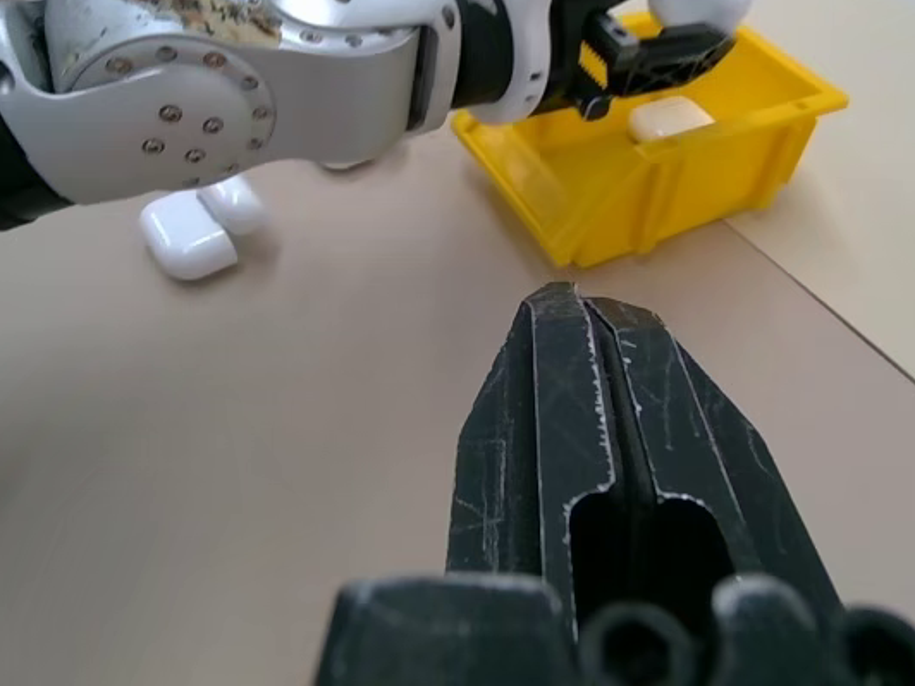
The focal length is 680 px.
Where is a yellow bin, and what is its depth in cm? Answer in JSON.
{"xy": [599, 196], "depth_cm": 30.0}
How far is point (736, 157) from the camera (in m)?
0.33
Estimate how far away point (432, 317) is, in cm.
30.9
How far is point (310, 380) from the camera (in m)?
0.28
